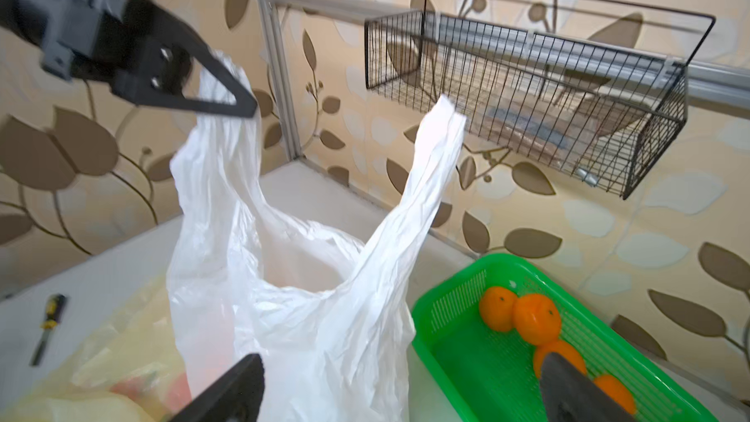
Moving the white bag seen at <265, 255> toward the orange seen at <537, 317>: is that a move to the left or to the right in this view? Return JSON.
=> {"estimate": "right"}
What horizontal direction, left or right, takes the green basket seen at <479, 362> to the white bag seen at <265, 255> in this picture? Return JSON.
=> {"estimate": "left"}
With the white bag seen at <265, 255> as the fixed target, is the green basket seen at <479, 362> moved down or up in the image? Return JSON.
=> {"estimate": "up"}
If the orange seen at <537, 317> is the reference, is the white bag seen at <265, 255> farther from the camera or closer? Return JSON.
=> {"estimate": "closer"}
